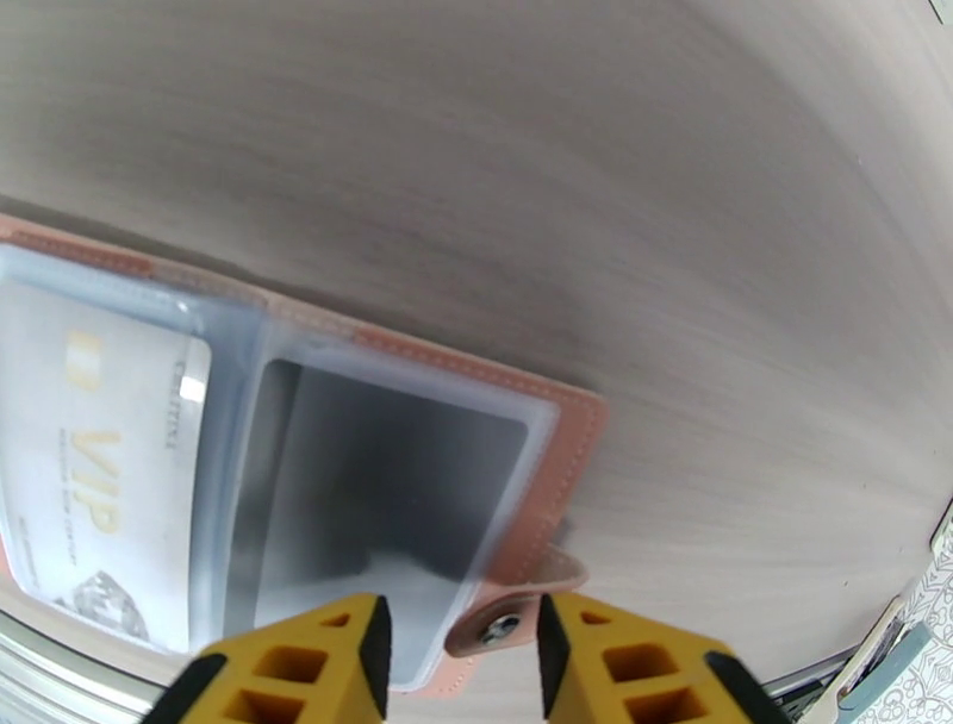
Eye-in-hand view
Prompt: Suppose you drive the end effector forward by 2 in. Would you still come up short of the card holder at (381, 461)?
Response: no

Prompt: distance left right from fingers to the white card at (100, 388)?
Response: left: 7.6 cm

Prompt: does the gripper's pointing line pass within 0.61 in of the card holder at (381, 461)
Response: no

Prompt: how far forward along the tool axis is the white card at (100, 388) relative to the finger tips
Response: 0.9 cm

